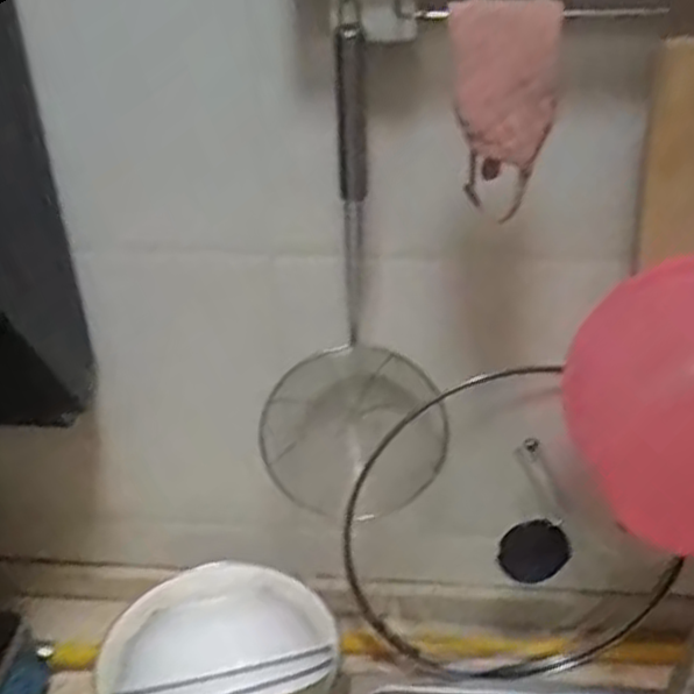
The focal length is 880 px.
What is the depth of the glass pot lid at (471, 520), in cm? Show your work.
Edges: (413, 408), (576, 667)
Real size ≈ 27.5 cm
Size in pixels = √((576 − 413)² + (667 − 408)²) = 306 px
Depth = focal length × real size / size in pixels = 880 × 27.5 / 306 = 79.1 cm
